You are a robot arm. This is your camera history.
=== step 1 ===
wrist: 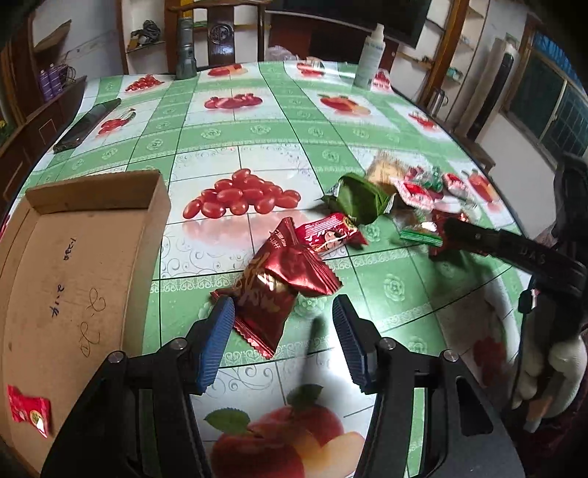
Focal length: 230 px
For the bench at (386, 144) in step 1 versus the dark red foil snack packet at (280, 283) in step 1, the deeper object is the bench.
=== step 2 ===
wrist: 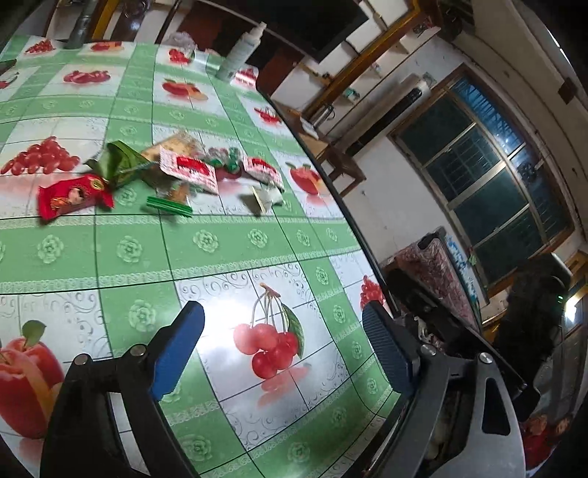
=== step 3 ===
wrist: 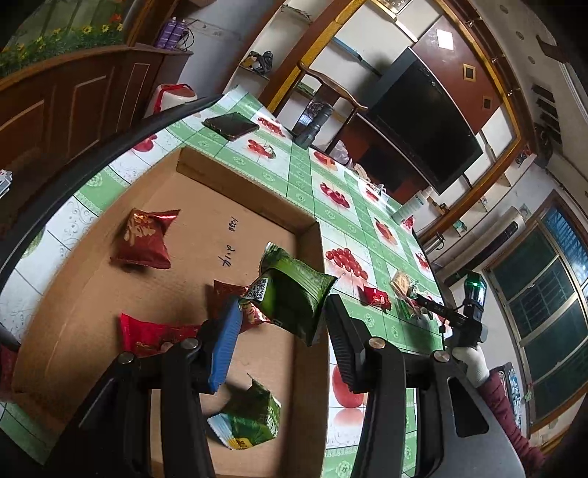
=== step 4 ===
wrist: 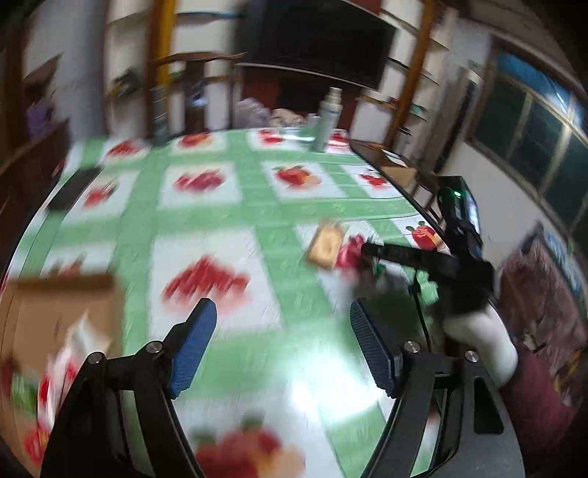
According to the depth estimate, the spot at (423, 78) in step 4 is 61.6 inches from the camera.
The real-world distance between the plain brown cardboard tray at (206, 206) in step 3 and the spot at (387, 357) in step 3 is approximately 9.4 inches.
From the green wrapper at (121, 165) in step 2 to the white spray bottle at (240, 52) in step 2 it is 17.5 inches.
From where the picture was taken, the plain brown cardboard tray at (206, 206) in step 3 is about 9.9 inches away.
